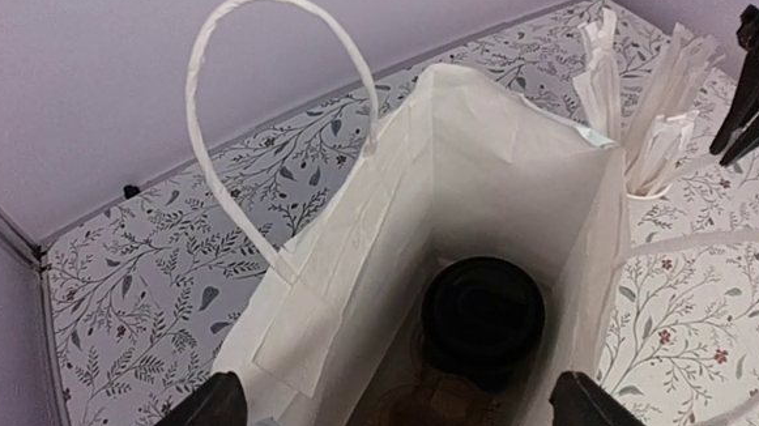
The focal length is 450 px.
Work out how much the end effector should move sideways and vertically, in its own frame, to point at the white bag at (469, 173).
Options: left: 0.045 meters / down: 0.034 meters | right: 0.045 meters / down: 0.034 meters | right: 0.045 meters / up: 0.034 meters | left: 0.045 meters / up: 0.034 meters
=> right: 0.045 meters / down: 0.034 meters
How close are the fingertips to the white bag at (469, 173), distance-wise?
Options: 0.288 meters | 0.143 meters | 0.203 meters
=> 0.203 meters
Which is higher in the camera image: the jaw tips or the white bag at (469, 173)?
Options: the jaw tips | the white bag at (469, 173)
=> the white bag at (469, 173)
